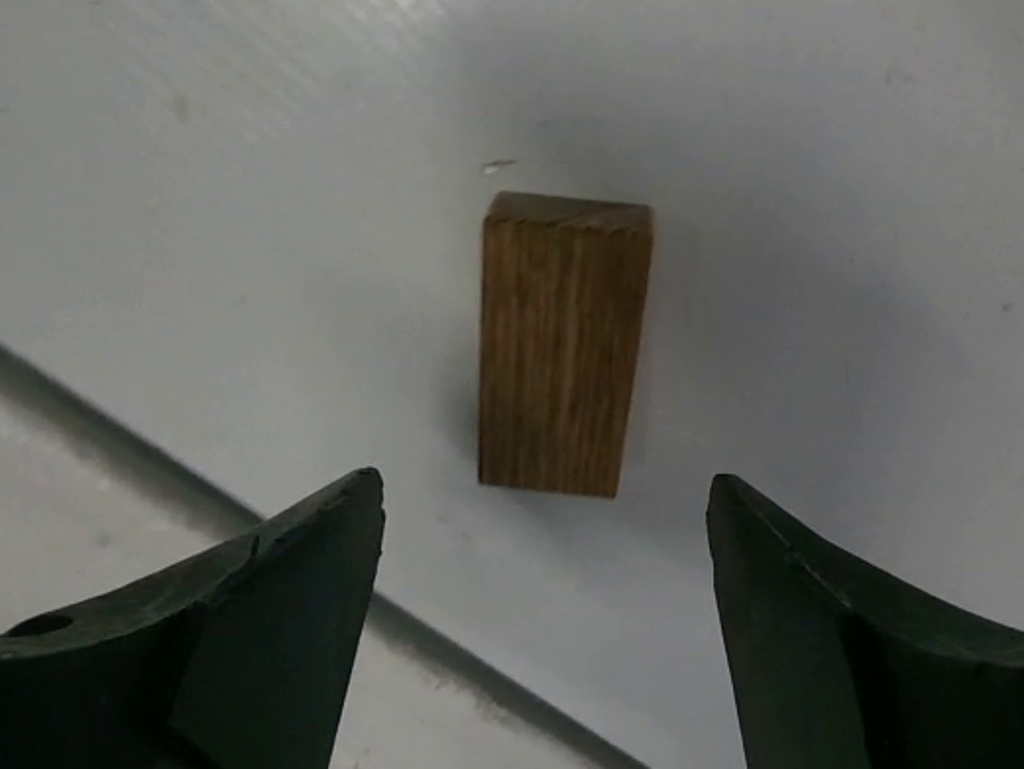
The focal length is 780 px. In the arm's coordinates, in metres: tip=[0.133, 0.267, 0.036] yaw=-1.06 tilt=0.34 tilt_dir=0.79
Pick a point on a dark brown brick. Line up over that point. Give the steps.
Dark brown brick: pixel (567, 345)
Where the gripper would land: (549, 458)
Error right in the image ≈ 0.004 m
Error up in the image ≈ 0.026 m
Image right, in the arm's axes = (cos(yaw), sin(yaw)) = (cos(-1.06), sin(-1.06)) = (0.489, -0.872)
Image up, in the arm's axes = (-sin(yaw), cos(yaw)) = (0.872, 0.489)
Move = error right × image right + error up × image up = 0.004 × (0.489, -0.872) + 0.026 × (0.872, 0.489) = (0.025, 0.009) m
Goal = tip + move = (0.133, 0.267) + (0.025, 0.009) = (0.158, 0.276) m
Distance to move = √(0.025² + 0.009²) = 0.027 m
Lined up before the move (within 0.02 m)? 0.027 ≥ 0.02, so no
